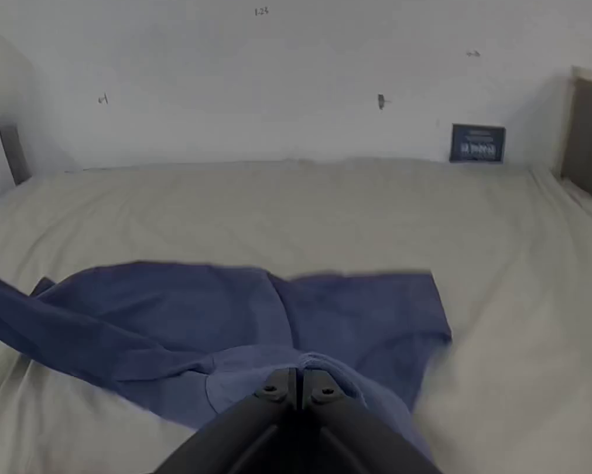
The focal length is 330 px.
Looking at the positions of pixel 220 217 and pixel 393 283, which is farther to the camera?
pixel 220 217

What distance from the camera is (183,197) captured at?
2.570ft

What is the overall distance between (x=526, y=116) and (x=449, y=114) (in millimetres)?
260

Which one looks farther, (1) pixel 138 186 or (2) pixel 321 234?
(1) pixel 138 186

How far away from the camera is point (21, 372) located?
0.33 metres

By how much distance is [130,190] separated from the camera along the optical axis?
2.829 ft

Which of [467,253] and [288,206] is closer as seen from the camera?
[467,253]

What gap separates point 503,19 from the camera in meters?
0.69

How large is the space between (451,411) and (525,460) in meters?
0.09

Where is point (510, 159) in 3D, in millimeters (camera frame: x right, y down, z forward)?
(677, -241, 891)

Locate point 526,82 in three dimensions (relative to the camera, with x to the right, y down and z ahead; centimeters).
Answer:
(68.9, -45.4, 76.5)

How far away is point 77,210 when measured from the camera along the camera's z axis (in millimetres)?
768

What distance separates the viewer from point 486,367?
0.31m

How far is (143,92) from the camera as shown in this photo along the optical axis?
0.99 metres

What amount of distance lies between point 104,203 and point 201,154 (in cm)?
39.2

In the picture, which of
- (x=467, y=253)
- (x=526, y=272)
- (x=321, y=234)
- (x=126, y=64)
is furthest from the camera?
(x=126, y=64)

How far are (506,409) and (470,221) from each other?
1.318 ft

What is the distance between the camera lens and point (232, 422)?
3.04 inches

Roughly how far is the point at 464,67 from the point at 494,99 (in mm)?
135

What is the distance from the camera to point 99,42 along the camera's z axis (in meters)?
0.92

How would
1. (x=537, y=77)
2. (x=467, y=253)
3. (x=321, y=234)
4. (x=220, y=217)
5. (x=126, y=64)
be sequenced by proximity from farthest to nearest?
(x=126, y=64), (x=537, y=77), (x=220, y=217), (x=321, y=234), (x=467, y=253)

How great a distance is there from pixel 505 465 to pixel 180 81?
3.837 feet

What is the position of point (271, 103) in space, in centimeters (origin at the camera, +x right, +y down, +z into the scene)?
(-7.3, -40.3, 95.2)
